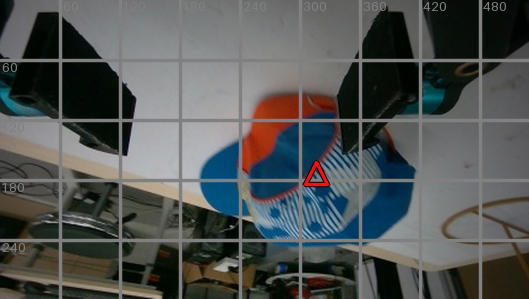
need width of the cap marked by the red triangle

6.5 inches

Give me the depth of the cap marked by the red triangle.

8.0 inches

